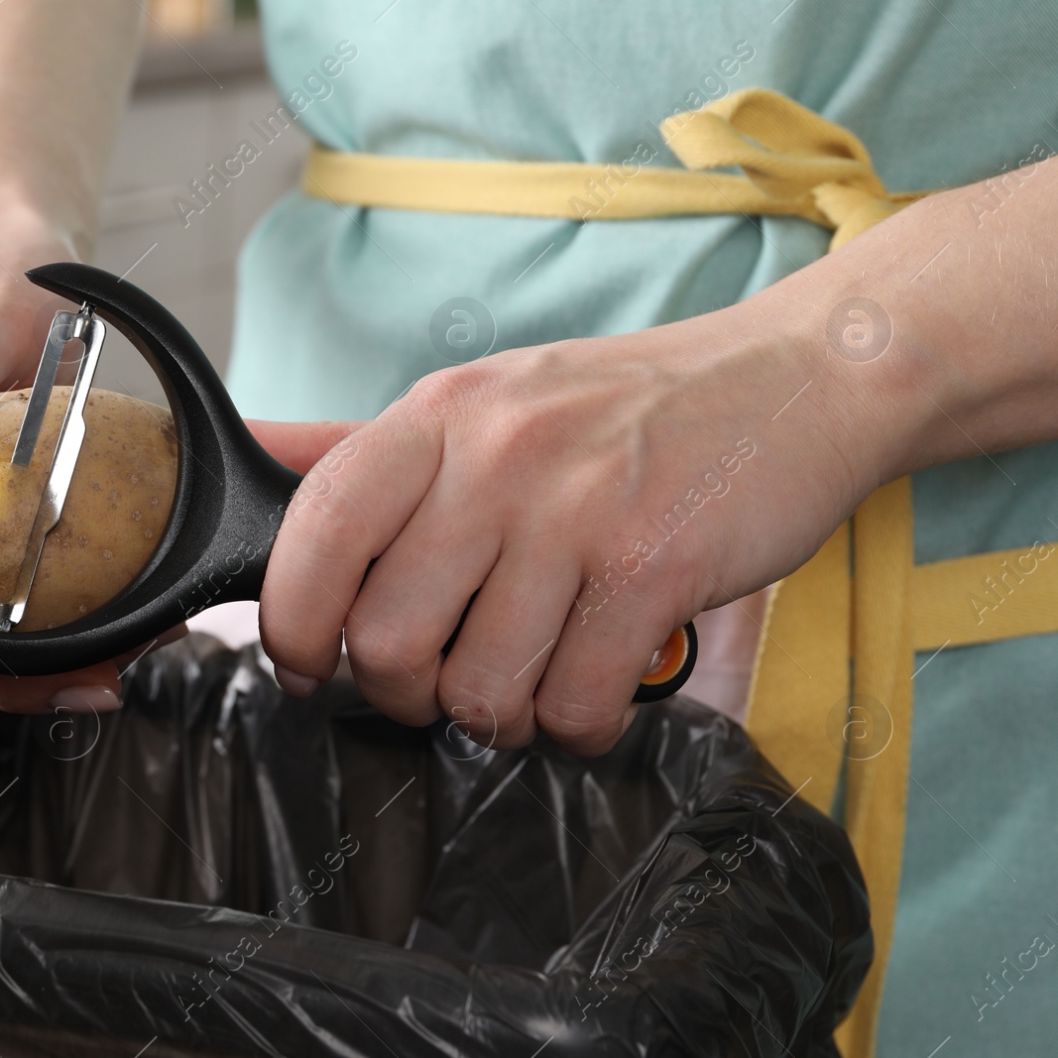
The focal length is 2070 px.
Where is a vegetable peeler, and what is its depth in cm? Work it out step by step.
Pixel: (200, 503)
Edges: (23, 433), (657, 700)
Apparent span = sqrt((657 - 23)^2 + (700 - 433)^2) = 688 px
Real span: about 15.5 cm
Depth = focal length * real span / apparent span = 2070 * 15.5 / 688 = 46.6 cm
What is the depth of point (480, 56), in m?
0.542
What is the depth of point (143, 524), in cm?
47.6
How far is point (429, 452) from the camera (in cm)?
45.0
